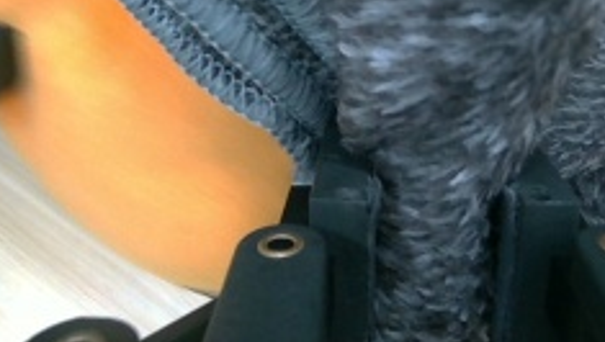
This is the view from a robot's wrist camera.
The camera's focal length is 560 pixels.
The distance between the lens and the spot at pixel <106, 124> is 12 centimetres.
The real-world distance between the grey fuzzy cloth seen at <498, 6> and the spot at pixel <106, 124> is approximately 8 centimetres.
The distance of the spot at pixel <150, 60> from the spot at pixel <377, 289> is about 6 centimetres.
